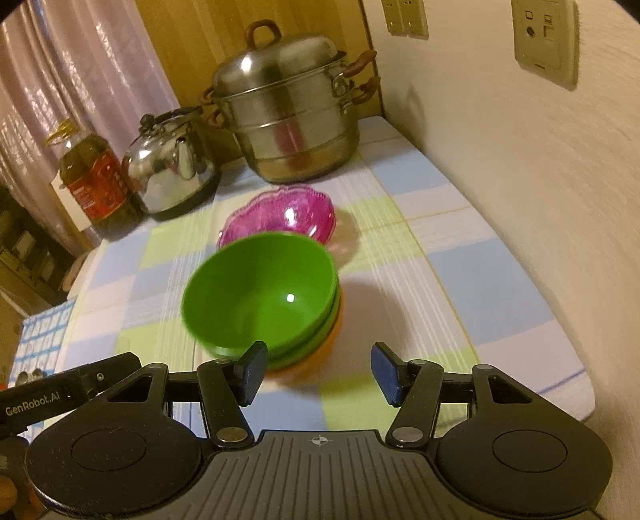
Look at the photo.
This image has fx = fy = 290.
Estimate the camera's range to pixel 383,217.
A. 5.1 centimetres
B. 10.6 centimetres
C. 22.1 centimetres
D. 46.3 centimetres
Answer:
D.
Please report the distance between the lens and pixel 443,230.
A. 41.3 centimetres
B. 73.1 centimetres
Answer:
A.
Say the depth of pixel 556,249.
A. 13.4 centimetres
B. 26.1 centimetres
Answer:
B.
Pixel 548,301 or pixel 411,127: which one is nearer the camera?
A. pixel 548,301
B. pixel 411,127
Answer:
A.
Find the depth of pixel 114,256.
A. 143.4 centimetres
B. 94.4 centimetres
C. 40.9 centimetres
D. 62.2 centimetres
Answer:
D.
